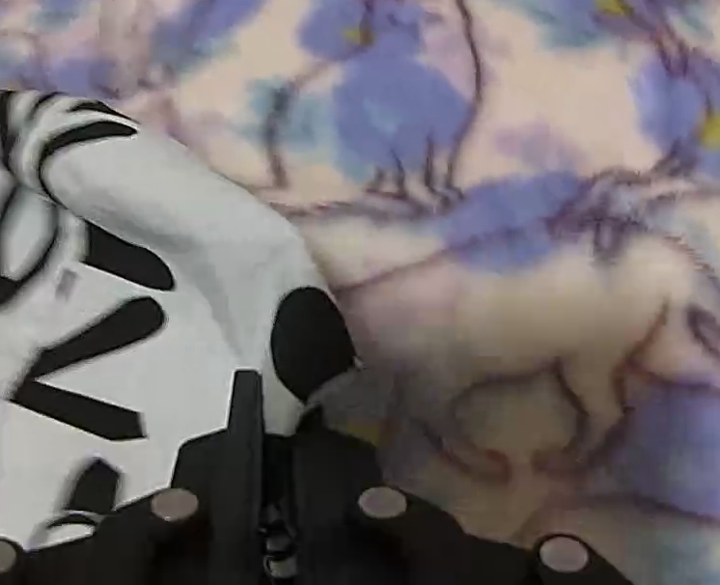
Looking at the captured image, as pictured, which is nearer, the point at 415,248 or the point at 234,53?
the point at 415,248

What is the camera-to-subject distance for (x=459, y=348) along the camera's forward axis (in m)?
0.155

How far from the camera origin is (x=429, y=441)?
148 millimetres

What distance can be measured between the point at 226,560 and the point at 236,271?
0.250 ft

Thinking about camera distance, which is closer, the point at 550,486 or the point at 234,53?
the point at 550,486

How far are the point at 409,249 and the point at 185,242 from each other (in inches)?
2.44

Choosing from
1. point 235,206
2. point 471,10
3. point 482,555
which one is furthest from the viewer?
point 471,10

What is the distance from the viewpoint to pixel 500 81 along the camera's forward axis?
0.180 meters

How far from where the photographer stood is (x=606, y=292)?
15.2 centimetres

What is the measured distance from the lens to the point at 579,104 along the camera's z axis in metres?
0.171

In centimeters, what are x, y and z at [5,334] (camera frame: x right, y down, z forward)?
(-11.4, 1.6, 16.8)

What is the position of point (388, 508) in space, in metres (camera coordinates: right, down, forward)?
(0.005, 0.031, 0.081)

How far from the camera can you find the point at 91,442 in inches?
5.93

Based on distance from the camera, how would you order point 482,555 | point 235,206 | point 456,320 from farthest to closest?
point 456,320 > point 235,206 > point 482,555

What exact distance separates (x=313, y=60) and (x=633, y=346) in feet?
0.461

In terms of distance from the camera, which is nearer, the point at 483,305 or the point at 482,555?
the point at 482,555

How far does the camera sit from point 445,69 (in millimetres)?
185

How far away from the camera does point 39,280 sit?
168 mm

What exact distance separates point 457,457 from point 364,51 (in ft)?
0.445

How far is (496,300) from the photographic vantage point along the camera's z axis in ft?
0.516

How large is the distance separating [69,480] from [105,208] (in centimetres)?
7.8

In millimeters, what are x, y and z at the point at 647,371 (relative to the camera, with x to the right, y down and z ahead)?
(76, 22, 143)

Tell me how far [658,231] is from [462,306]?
0.062 m
